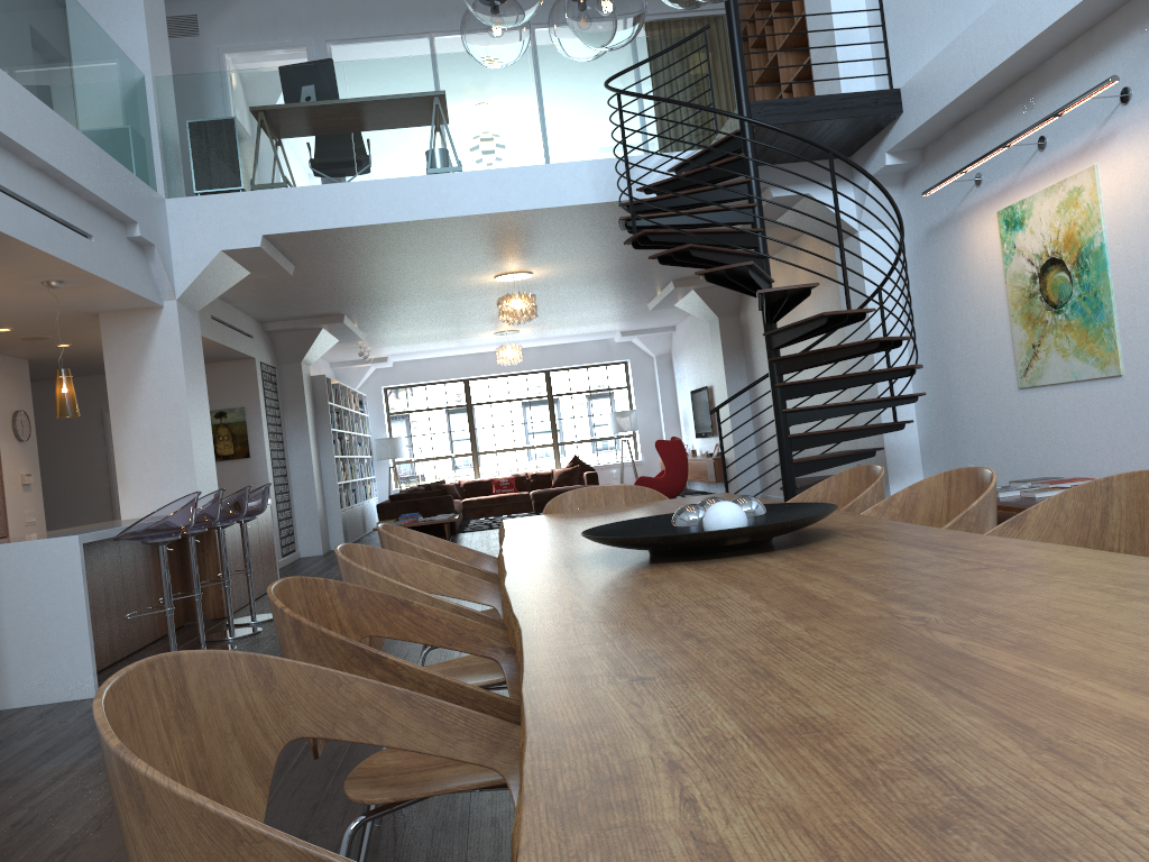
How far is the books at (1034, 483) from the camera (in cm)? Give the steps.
Endpoints: (1009, 485), (1066, 480)
Actual size ≈ 35.3 cm
Apparent size = sqrt((1066 - 1009)^2 + (485 - 480)^2) = 57 px
Focal length ≈ 1000 px
Distance = focal length * actual size / apparent size = 1000 * 35.3 / 57 = 619.3 cm
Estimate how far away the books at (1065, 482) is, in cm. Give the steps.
Endpoints: (1030, 485), (1092, 480)
Actual size ≈ 36.7 cm
Apparent size = sqrt((1092 - 1030)^2 + (485 - 480)^2) = 62 px
Distance = focal length * actual size / apparent size = 1000 * 36.7 / 62 = 591.9 cm
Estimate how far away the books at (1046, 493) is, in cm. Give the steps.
Endpoints: (1020, 492), (1071, 487)
Actual size ≈ 28.3 cm
Apparent size = sqrt((1071 - 1020)^2 + (492 - 487)^2) = 51 px
Distance = focal length * actual size / apparent size = 1000 * 28.3 / 51 = 554.9 cm
